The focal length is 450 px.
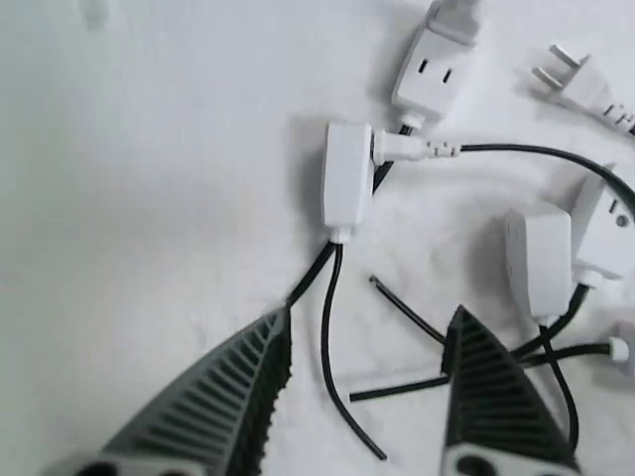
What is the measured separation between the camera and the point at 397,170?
224 mm

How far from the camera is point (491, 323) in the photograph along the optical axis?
22.6cm

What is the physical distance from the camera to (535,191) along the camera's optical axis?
0.720 ft

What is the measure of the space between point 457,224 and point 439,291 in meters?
0.035

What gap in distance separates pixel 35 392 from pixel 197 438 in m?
0.223

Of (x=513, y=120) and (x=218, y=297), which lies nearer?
(x=513, y=120)

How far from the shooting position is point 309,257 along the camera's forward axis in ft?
0.760

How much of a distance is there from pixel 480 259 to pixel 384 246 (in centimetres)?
4.8

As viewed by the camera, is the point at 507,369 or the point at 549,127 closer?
the point at 507,369

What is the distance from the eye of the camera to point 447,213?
0.734 ft

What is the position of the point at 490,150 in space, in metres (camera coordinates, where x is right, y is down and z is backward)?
(0.080, -0.041, -0.209)

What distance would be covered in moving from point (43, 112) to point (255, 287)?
14.6 cm

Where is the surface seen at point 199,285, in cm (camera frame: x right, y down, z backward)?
(-6.3, 2.4, -23.8)

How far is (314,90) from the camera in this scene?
22.5 cm

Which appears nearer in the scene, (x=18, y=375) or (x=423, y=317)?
(x=423, y=317)

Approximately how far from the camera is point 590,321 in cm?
22.2

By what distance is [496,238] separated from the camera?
0.223m

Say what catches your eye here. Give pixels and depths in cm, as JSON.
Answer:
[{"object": "free socket", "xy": [432, 69], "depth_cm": 20.0}, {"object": "white socket block", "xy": [346, 178], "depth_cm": 19.6}, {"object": "loose plug", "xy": [576, 79], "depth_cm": 20.2}]
